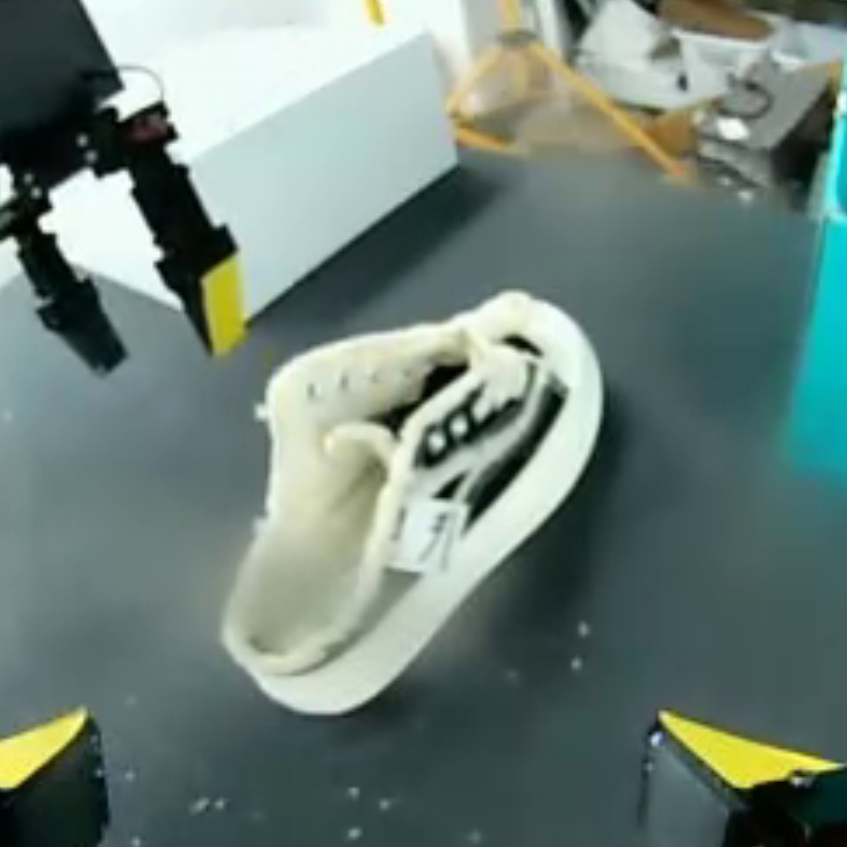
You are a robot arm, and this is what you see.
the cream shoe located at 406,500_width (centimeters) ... 13
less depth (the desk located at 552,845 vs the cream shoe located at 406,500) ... desk
